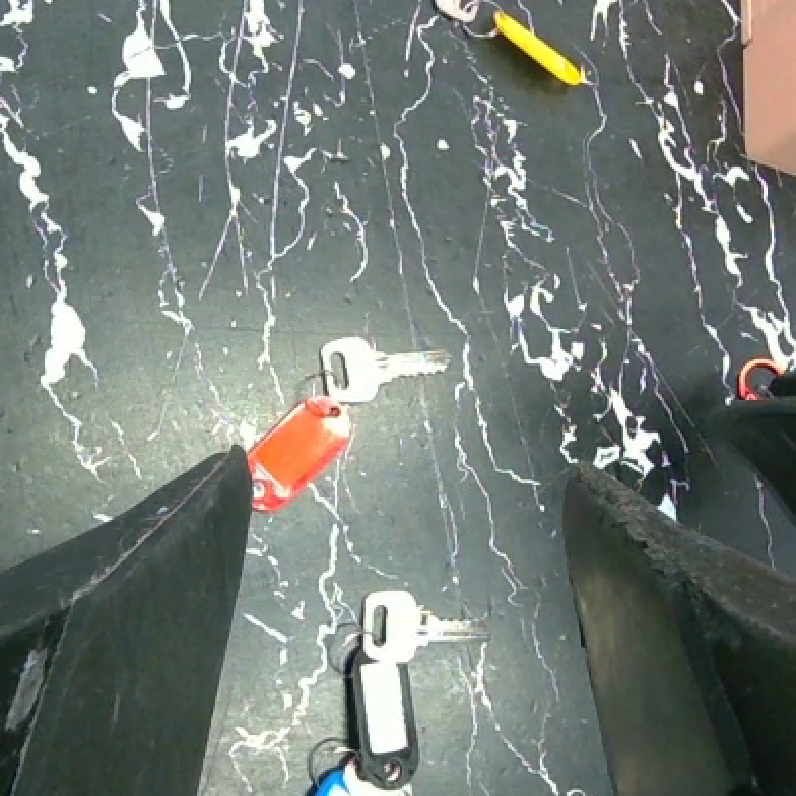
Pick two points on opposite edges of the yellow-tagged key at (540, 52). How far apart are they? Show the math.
Actual span ≈ 5.1 cm
Opposite edges: (493, 16), (581, 84)
Span in pixels = sqrt((581 - 493)^2 + (84 - 16)^2) = 111 px
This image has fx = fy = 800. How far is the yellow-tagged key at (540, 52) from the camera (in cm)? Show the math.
Distance = focal length * actual span / span in pixels = 800 * 5.1 / 111 = 36.8 cm
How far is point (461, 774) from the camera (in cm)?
28.9
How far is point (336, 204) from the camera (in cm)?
31.0
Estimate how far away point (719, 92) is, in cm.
40.5
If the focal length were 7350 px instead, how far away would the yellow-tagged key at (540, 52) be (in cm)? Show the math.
Distance = focal length * actual span / span in pixels = 7350 * 5.1 / 111 = 337.7 cm
